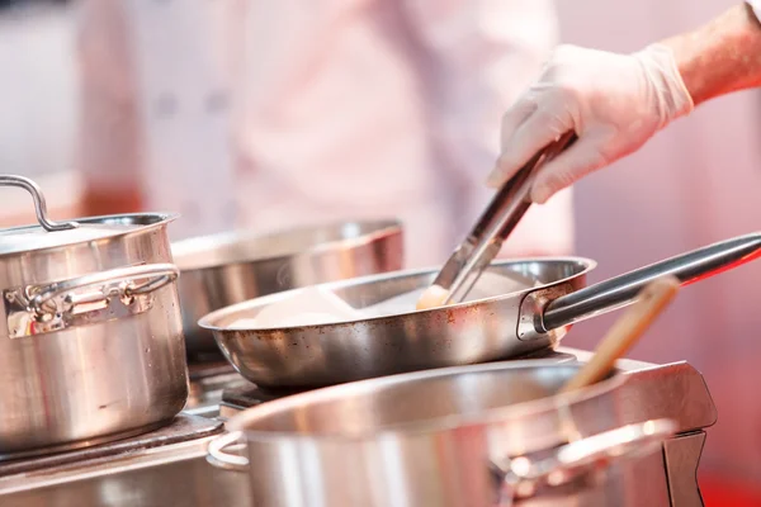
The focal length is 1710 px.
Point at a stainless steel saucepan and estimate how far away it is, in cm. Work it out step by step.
Location: (275, 265)
Edge pixels: (179, 290), (400, 232)
Apparent size = sqrt((400 - 179)**2 + (290 - 232)**2) = 228 px
Physical size ~ 18.8 cm
Depth = focal length * physical size / apparent size = 1710 * 18.8 / 228 = 141.0 cm
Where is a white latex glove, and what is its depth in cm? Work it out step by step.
Location: (590, 110)
Edge pixels: (488, 179), (676, 67)
Apparent size = sqrt((676 - 488)**2 + (179 - 67)**2) = 219 px
Physical size ~ 17.5 cm
Depth = focal length * physical size / apparent size = 1710 * 17.5 / 219 = 136.6 cm
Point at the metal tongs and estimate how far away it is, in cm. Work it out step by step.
Location: (495, 226)
Edge pixels: (443, 303), (568, 132)
Apparent size = sqrt((568 - 443)**2 + (303 - 132)**2) = 212 px
Physical size ~ 16.1 cm
Depth = focal length * physical size / apparent size = 1710 * 16.1 / 212 = 129.9 cm
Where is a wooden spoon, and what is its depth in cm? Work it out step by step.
Location: (625, 332)
Edge pixels: (562, 393), (675, 278)
Apparent size = sqrt((675 - 562)**2 + (393 - 278)**2) = 161 px
Physical size ~ 9.0 cm
Depth = focal length * physical size / apparent size = 1710 * 9.0 / 161 = 95.6 cm
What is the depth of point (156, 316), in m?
1.141
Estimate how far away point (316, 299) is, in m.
1.287
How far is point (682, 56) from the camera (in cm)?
144.0
